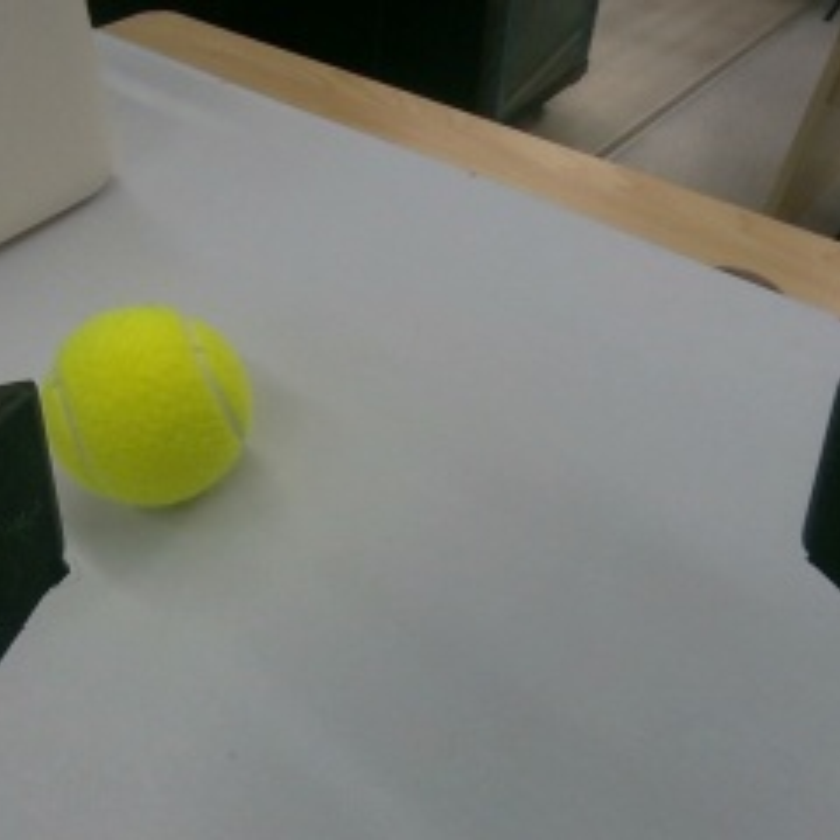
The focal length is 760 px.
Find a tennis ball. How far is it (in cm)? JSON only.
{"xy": [148, 397], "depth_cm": 22.9}
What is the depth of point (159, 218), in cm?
40.0
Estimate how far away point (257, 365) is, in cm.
32.1
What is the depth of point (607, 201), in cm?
45.5
